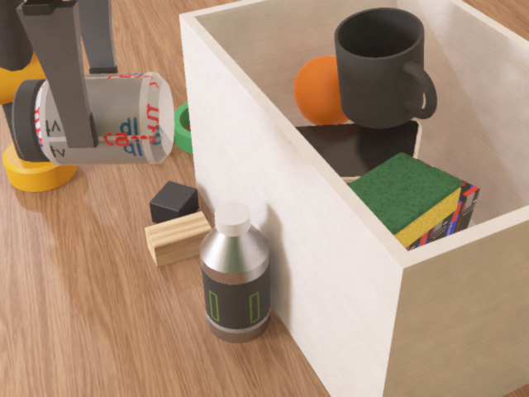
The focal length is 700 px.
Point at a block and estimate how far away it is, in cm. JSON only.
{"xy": [173, 203], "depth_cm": 76.1}
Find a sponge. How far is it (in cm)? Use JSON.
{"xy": [408, 196], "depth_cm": 57.4}
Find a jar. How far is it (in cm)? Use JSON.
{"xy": [116, 115], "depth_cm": 44.2}
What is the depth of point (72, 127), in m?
0.43
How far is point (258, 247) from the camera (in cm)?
60.0
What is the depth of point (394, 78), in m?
0.62
